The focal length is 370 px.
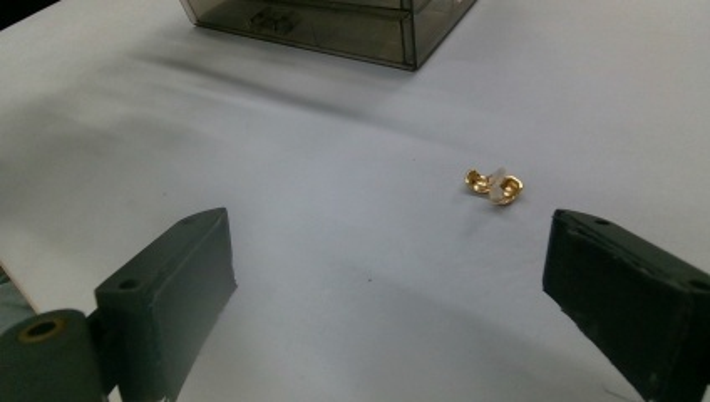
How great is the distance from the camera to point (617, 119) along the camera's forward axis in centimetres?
17.4

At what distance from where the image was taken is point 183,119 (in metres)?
0.245

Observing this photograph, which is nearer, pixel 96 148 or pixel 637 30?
pixel 637 30

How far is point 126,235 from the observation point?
192mm

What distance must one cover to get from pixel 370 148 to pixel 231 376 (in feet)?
0.405

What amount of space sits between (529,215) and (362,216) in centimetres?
7.2

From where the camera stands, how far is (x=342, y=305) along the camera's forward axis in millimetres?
145

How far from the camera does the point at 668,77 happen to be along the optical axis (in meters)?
0.183

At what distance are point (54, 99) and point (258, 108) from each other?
0.199 m

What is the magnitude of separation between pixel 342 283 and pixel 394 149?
0.253ft

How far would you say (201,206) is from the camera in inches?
7.62

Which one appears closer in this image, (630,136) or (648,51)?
(630,136)

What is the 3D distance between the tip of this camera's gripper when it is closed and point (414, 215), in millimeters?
55

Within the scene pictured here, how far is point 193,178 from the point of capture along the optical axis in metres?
0.208

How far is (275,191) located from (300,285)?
5.6 centimetres

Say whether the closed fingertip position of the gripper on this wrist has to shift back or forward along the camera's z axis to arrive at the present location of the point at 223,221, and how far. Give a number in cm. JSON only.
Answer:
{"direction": "back", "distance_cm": 2.4}

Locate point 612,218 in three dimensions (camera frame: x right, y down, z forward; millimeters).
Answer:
(103, 7, 145)

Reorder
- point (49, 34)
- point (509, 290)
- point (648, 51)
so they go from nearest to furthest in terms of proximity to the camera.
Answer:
1. point (509, 290)
2. point (648, 51)
3. point (49, 34)

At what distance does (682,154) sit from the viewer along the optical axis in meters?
0.156

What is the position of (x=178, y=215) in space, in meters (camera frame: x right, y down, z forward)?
(-0.094, 0.008, 0.193)

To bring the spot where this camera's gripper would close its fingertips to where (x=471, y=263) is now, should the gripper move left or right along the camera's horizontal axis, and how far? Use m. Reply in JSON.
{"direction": "right", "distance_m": 0.038}

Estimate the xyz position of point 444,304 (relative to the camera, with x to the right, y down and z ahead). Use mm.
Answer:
(34, 39, 138)

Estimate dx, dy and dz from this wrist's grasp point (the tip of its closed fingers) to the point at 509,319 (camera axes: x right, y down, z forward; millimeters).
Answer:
(47, 36, 18)

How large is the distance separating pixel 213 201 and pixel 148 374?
0.141 m

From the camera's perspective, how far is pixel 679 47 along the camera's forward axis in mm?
194

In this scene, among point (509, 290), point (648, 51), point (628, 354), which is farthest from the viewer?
point (648, 51)

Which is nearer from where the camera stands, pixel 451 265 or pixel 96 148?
pixel 451 265
